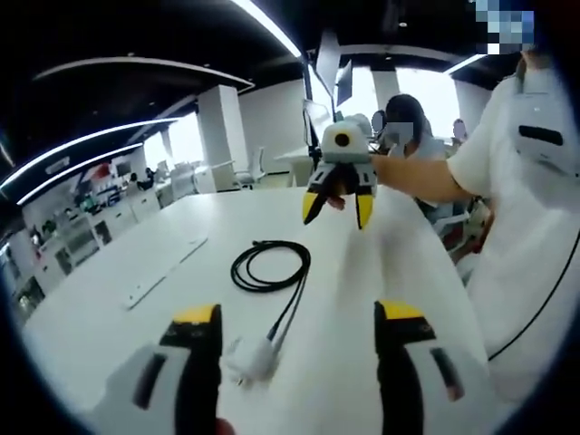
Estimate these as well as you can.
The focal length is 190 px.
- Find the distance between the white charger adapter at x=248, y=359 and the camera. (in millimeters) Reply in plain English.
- Relative to the camera, the white charger adapter at x=248, y=359 sits at a depth of 152mm.
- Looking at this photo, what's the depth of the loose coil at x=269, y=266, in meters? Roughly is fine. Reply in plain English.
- From the lens, the loose coil at x=269, y=266 is about 0.35m away.
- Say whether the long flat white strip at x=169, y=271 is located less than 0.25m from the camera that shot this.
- no
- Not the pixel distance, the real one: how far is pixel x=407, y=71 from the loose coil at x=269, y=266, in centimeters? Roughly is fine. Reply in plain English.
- The 3D distance between pixel x=407, y=71 and the loose coil at x=269, y=266 comes to 498cm.
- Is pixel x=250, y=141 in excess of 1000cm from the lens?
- no
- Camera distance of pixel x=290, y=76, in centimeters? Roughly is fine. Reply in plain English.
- Pixel x=290, y=76 has a depth from the camera of 361cm.
